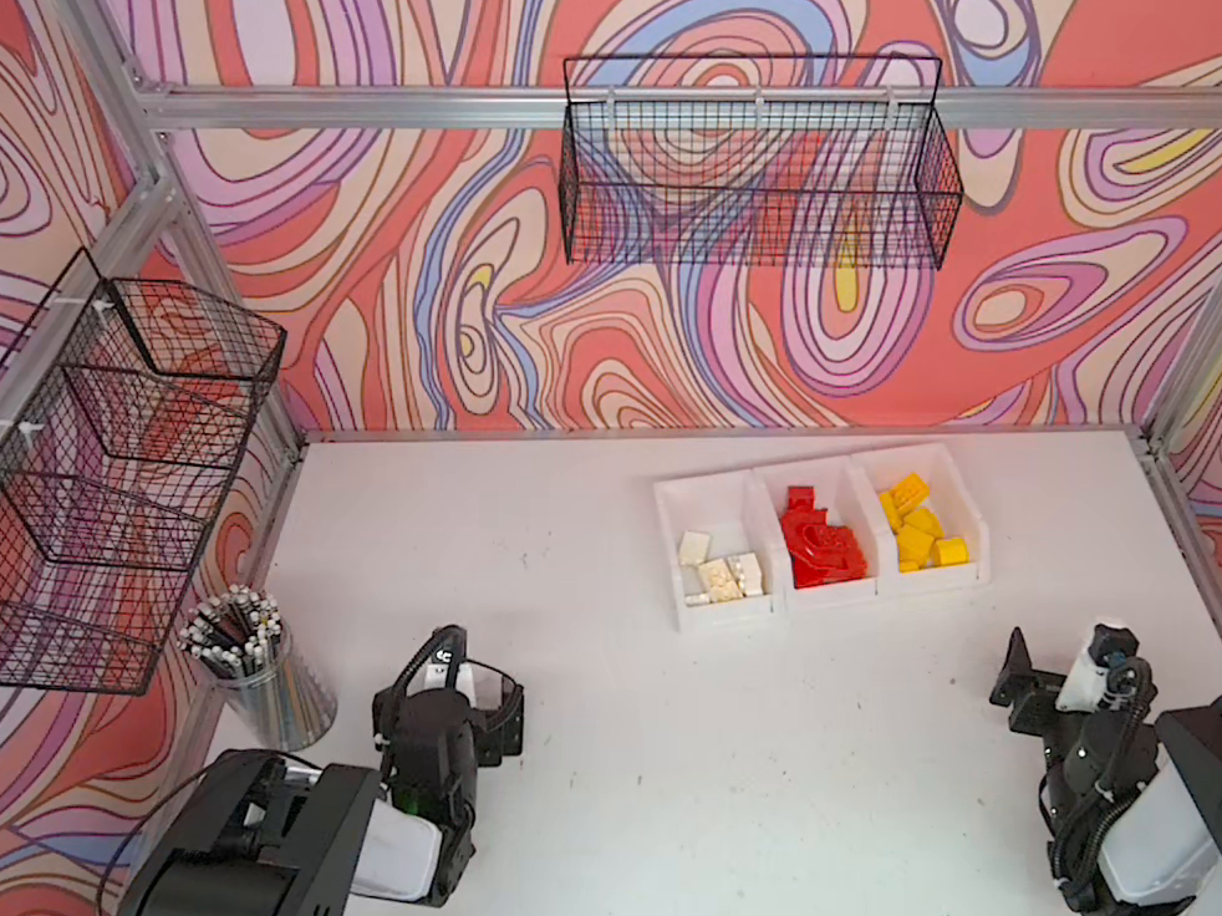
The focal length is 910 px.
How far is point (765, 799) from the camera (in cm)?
91.6
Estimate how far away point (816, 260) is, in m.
1.10
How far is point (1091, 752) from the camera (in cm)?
71.4
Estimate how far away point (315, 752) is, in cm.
94.5
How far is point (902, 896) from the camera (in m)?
0.87
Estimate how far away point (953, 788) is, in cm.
91.8
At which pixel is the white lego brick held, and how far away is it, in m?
(721, 583), 1.064 m
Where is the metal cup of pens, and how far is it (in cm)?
(238, 637), 85.4 cm
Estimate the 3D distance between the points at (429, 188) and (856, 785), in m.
0.80
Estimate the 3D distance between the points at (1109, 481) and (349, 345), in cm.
102.1
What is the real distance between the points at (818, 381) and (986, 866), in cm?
64.7
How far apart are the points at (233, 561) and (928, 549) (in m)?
0.86
